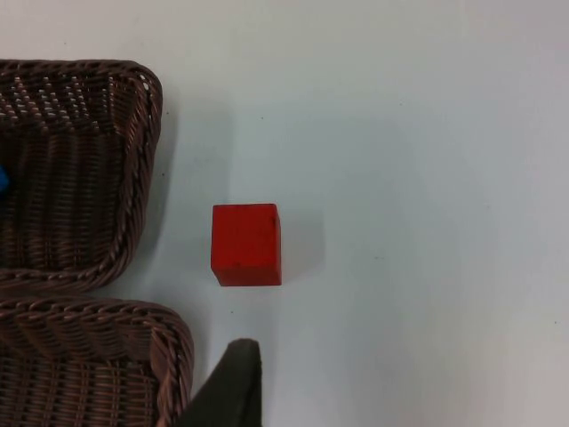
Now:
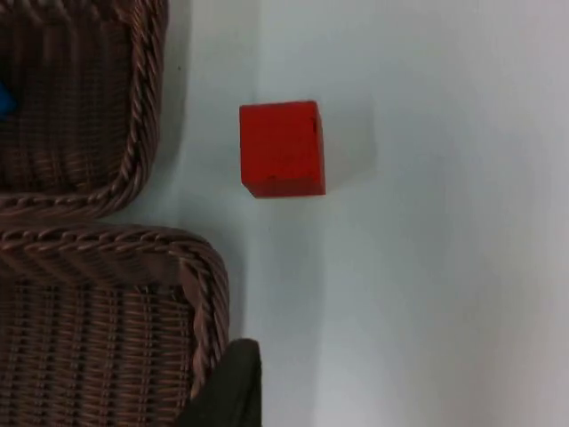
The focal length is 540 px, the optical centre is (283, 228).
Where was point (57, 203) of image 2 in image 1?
[50, 278]
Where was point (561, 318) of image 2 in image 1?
[481, 396]
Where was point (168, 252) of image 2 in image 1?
[143, 322]
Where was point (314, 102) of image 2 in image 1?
[274, 205]
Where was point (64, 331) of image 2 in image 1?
[37, 401]
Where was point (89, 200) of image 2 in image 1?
[78, 277]
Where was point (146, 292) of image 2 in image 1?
[116, 366]
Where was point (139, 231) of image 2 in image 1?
[119, 304]
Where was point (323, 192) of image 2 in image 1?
[279, 282]
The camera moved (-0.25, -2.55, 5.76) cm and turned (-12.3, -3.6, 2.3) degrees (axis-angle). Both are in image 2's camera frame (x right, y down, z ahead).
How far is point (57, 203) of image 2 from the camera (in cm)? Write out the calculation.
Match in image 1: (50, 278)
Lens distortion: small
Corrected for the turn = (50, 278) rotated by (12.3, 3.6, -2.3) degrees = (89, 170)
Parallax in y = 170 - 203 = -33 px
Pixels from centre = 170 - 228 = -58 px
Depth = (focal length · move down - pixels from centre · move ahead) / parallax = (540 · (-2.55) - (-58) · 5.76) / (-33) = (-1377 - (-334.08)) / (-33) = -1042.92 / (-33) = 31.6 cm
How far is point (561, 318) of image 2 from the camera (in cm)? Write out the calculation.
Match in image 1: (481, 396)
Lens distortion: small
Corrected for the turn = (481, 396) rotated by (12.3, 3.6, -2.3) degrees = (516, 269)
Parallax in y = 269 - 318 = -49 px
Pixels from centre = 269 - 228 = 41 px
Depth = (focal length · move down - pixels from centre · move ahead) / parallax = (540 · (-2.55) - 41 · 5.76) / (-49) = (-1377 - 236.16) / (-49) = -1613.16 / (-49) = 32.9 cm
